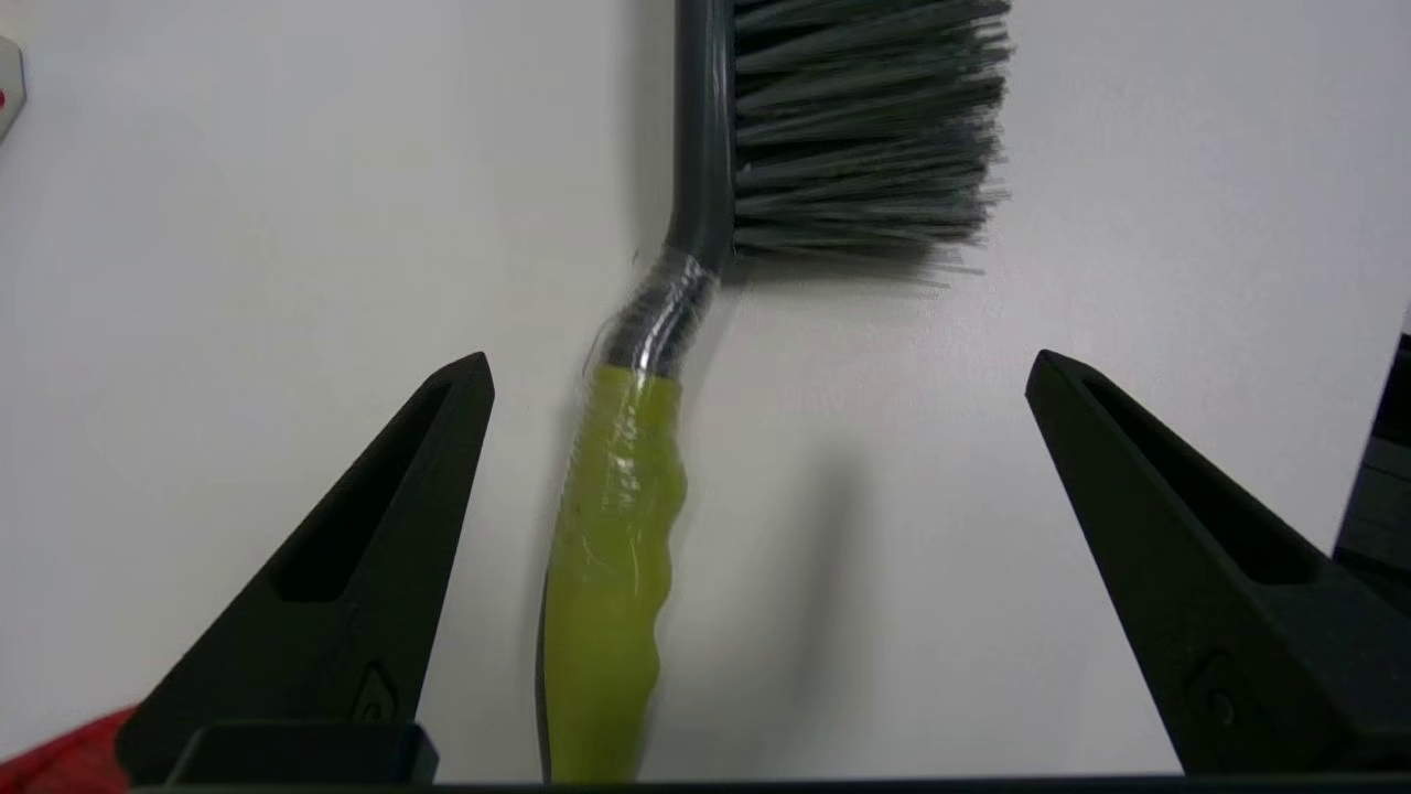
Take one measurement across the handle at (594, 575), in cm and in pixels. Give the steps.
Physical size ≈ 2.7 cm
Endpoints: (547, 568), (668, 586)
Size in pixels = √((668 - 547)² + (586 - 568)²) = 122 px
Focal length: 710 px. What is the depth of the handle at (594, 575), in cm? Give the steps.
Depth = focal length × physical size / size in pixels = 710 × 2.7 / 122 = 15.7 cm
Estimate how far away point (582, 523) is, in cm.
15.6
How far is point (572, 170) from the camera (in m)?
0.192
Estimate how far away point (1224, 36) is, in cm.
18.9
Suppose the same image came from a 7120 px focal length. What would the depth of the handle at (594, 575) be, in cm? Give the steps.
Depth = focal length × physical size / size in pixels = 7120 × 2.7 / 122 = 157.6 cm
